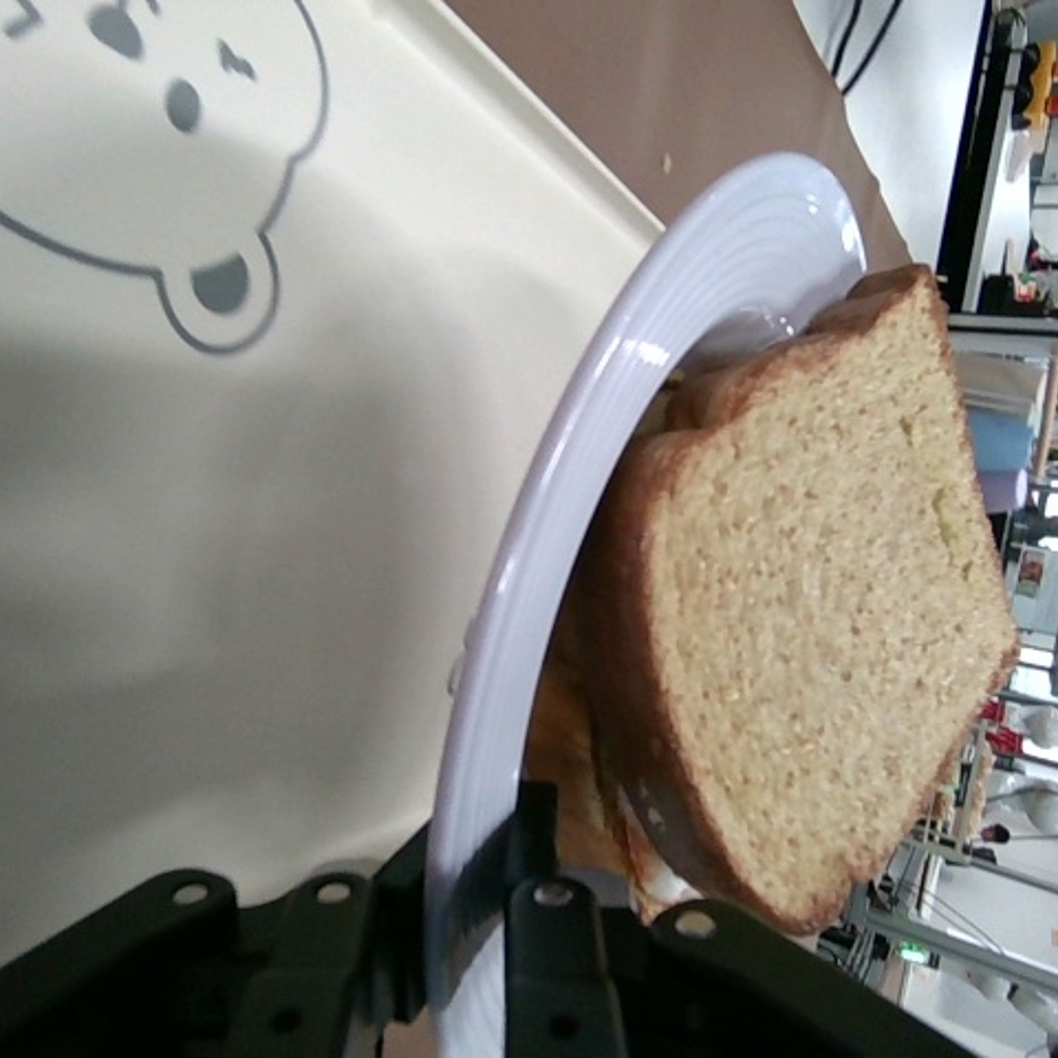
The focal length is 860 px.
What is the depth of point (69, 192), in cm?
17.2
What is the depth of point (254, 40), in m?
0.201
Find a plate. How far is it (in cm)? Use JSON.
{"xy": [765, 252], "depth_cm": 17.3}
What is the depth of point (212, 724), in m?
0.226
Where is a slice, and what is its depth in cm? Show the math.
Location: (794, 627)
Endpoints: (734, 367), (850, 885)
Span in pixels = sqrt((850 - 734)^2 + (885 - 367)^2) = 531 px
Real span: about 11.0 cm
Distance = focal length * real span / span in pixels = 860 * 11.0 / 531 = 17.8 cm
